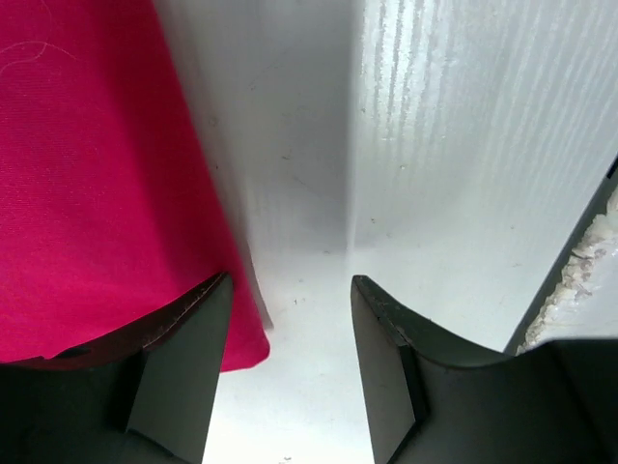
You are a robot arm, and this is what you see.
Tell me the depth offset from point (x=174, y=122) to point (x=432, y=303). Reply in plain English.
By about 72 mm.
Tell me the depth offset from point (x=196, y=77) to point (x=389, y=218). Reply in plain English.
By about 40 mm.
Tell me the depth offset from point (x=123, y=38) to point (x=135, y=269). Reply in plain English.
By about 51 mm.
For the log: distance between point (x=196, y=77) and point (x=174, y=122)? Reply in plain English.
~15 mm
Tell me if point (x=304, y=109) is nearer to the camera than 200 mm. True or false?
True.
